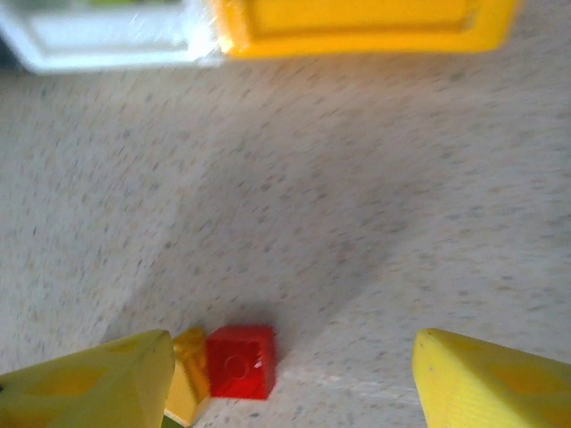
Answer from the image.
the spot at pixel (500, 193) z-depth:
0.165 meters.
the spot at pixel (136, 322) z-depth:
0.218 meters.
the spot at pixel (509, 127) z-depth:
0.164 meters.
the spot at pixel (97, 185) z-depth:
0.223 meters.
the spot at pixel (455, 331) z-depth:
0.171 meters.
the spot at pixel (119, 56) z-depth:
0.177 meters.
